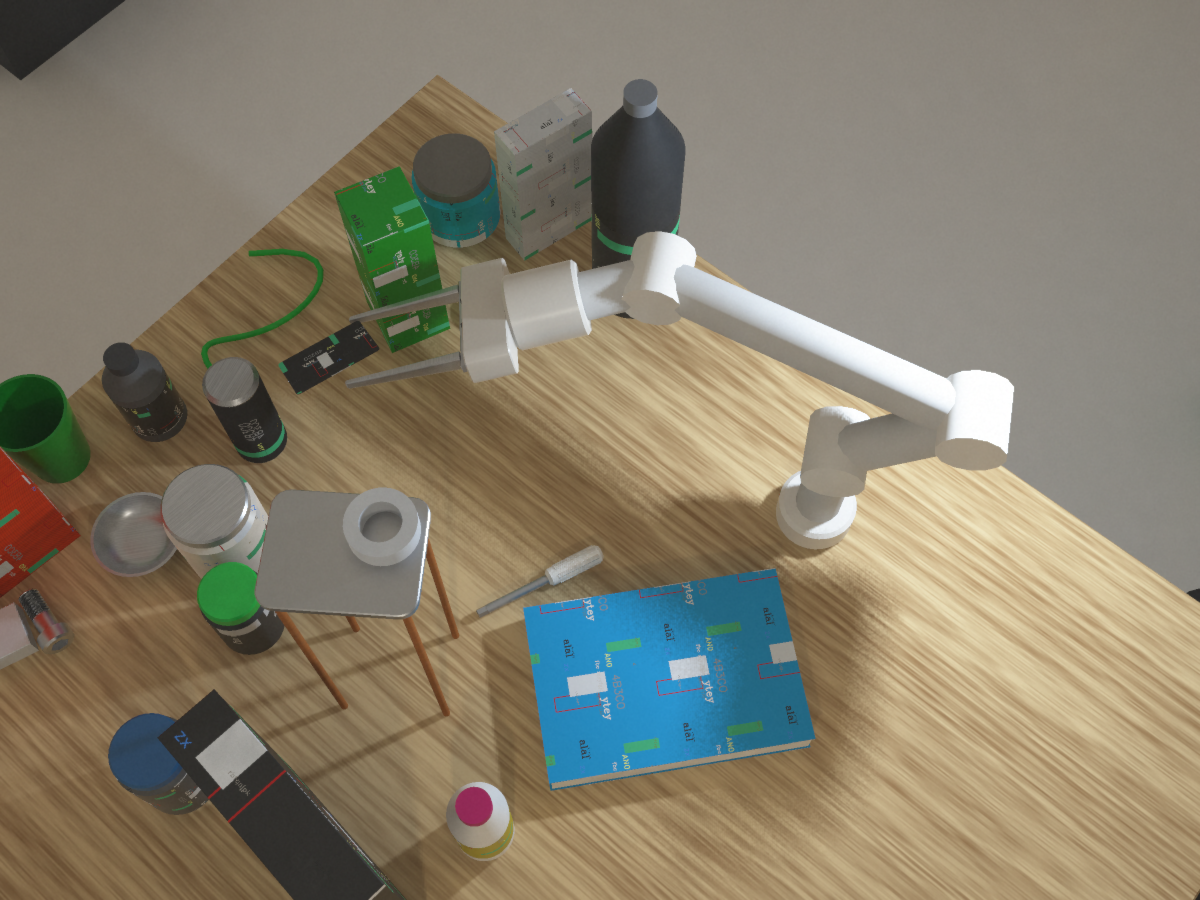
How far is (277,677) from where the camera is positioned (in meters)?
1.270

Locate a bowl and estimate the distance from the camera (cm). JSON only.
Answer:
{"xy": [131, 536], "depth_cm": 132.7}

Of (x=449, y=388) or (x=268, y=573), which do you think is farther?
(x=449, y=388)

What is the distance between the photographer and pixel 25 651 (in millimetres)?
1268

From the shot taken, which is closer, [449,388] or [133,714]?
[133,714]

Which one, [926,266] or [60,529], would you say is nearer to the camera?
[60,529]

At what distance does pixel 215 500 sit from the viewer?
1.216m

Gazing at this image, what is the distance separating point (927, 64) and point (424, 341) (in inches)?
63.22

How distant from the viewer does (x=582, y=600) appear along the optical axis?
1267 millimetres

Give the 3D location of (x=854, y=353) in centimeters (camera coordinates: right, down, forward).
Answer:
(21.3, -8.1, 112.2)

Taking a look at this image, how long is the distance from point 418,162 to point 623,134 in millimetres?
296

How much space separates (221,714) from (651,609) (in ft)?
1.423

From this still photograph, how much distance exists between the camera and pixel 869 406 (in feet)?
4.568

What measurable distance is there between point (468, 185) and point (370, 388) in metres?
0.235

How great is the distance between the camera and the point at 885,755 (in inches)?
48.75

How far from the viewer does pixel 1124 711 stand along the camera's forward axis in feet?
4.120

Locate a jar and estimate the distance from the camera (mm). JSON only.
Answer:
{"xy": [152, 766], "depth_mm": 1121}

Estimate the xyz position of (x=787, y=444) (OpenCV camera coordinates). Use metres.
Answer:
(0.192, -0.006, 1.374)

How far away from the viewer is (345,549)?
989 mm
